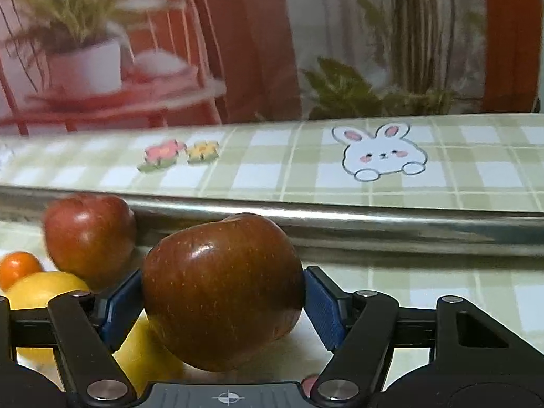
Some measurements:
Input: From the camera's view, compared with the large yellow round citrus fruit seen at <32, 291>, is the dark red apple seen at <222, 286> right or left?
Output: Right.
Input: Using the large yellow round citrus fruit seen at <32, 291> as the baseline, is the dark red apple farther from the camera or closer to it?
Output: Closer.
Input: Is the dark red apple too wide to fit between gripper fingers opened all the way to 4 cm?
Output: Yes.
